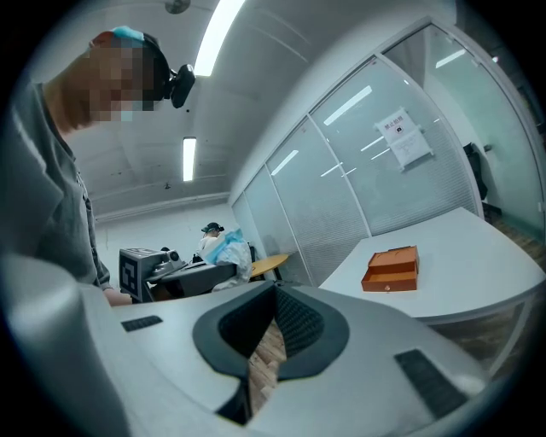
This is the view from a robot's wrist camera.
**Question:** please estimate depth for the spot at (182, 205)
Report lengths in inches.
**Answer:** 133.4 inches.

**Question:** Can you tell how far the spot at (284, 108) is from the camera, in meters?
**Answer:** 1.602 meters.

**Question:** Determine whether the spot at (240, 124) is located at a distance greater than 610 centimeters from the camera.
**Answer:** No.

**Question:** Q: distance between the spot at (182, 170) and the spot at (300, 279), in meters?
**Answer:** 3.020 meters.

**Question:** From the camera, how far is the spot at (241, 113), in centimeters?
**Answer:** 224.3 centimeters.

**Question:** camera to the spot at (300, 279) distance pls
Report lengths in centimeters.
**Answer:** 213.4 centimeters.

